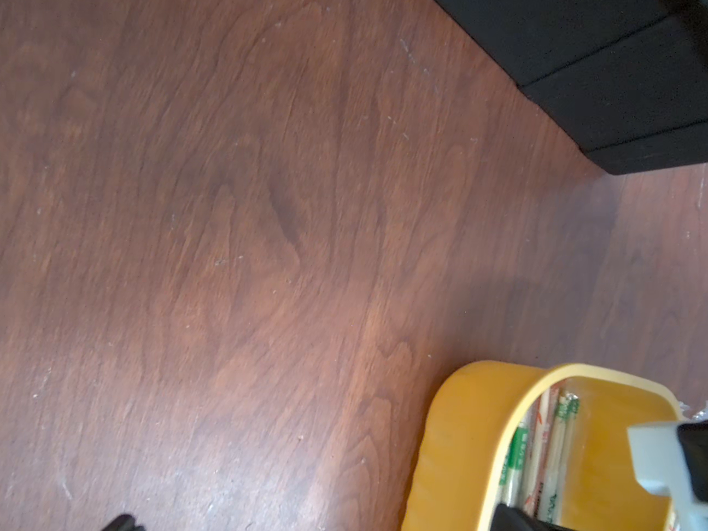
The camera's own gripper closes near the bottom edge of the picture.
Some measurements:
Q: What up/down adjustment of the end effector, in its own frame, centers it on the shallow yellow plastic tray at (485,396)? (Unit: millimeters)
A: 43 down
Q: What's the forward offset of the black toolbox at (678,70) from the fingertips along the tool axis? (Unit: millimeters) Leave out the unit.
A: 137
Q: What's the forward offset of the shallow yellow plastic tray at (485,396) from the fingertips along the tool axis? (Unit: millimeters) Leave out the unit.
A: 98
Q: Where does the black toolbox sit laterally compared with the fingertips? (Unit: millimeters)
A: 165 right
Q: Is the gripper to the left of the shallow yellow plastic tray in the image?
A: Yep
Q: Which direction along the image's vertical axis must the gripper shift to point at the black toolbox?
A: up
